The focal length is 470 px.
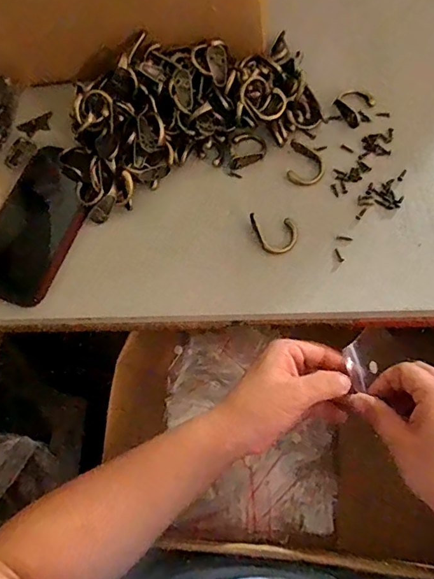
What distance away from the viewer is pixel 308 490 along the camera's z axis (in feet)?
1.615

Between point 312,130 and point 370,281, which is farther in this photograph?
point 312,130

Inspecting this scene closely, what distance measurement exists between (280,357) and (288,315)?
41mm

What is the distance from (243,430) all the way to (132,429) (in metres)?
0.154

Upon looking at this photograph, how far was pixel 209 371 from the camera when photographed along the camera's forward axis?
0.542 metres

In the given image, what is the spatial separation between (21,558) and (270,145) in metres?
0.399

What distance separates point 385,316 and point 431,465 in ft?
0.383

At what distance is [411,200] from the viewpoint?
0.420 m

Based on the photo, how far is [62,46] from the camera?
482 mm

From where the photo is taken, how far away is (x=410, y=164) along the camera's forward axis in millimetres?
433

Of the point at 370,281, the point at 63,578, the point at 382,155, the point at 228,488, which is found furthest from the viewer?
the point at 228,488

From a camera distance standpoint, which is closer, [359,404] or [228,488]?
[359,404]

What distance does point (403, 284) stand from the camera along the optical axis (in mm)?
393

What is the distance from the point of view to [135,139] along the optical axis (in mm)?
440

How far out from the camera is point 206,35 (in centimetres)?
46.4

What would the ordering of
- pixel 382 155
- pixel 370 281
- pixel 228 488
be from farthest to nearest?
1. pixel 228 488
2. pixel 382 155
3. pixel 370 281

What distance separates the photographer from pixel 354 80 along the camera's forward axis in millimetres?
478

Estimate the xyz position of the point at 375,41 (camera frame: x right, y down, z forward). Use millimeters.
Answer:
(168, -264, 495)

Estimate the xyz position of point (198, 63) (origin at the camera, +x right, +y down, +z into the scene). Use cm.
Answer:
(-1.8, -22.2, 46.0)

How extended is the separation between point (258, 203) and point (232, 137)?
0.076 meters

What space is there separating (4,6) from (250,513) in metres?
0.547

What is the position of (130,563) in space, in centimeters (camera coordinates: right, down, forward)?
(-6.6, 21.1, 37.0)

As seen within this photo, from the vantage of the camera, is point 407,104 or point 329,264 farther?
point 407,104
